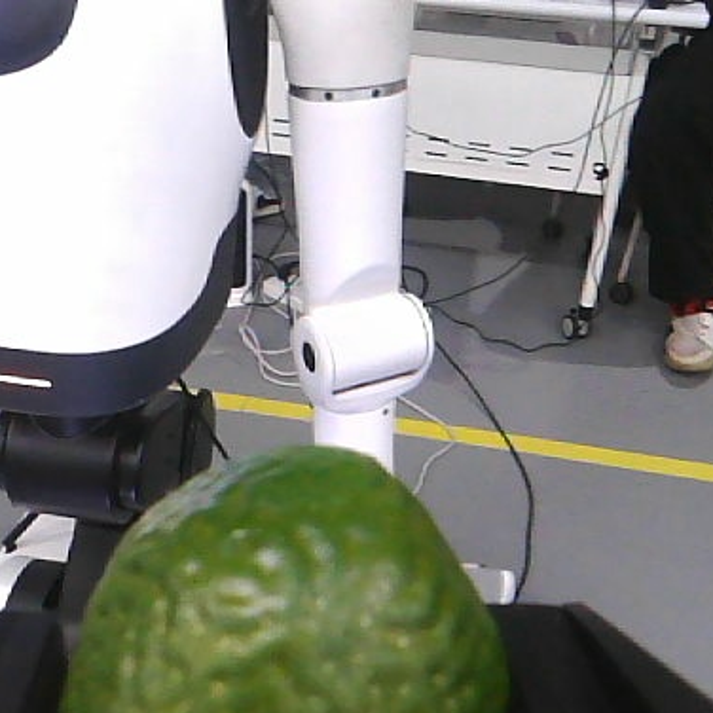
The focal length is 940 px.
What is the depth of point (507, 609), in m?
0.108
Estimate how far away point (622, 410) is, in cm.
214.4
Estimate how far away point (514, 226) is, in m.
2.967
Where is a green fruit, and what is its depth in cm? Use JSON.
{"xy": [283, 702], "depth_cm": 8.7}
